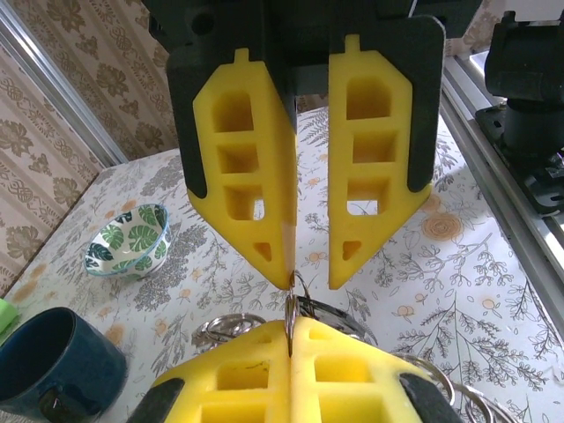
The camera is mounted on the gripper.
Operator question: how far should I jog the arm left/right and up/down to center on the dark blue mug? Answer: left 190 millimetres; down 176 millimetres
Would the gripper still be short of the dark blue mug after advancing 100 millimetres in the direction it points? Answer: yes
